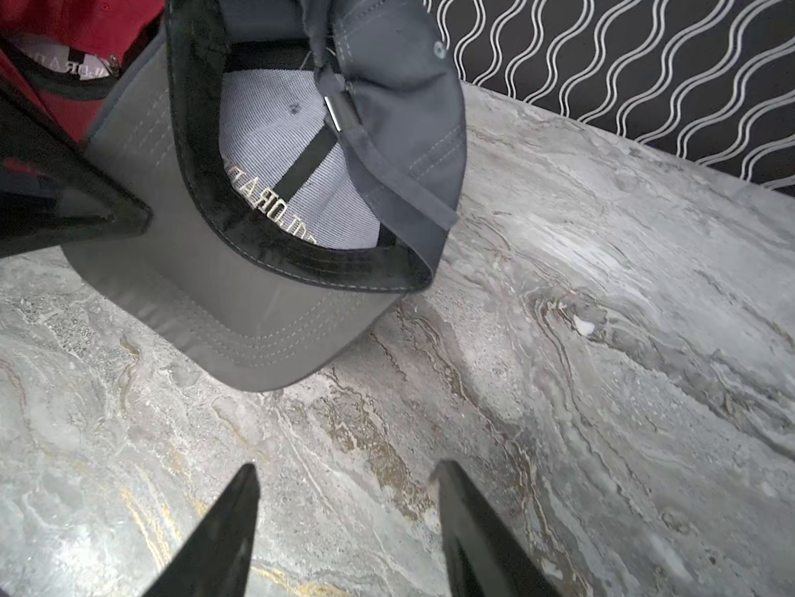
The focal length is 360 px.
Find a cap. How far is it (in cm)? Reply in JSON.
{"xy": [288, 148], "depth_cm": 24.9}
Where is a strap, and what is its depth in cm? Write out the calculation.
Position in the image: (320, 146)
Endpoints: (280, 196), (333, 131)
Size in pixels = √((333 − 280)² + (196 − 131)²) = 84 px
Actual size ≈ 5.7 cm
Depth = focal length × actual size ÷ size in pixels = 360 × 5.7 ÷ 84 = 24.4 cm
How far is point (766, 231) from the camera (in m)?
0.446
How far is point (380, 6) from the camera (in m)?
0.218
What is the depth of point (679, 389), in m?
0.343
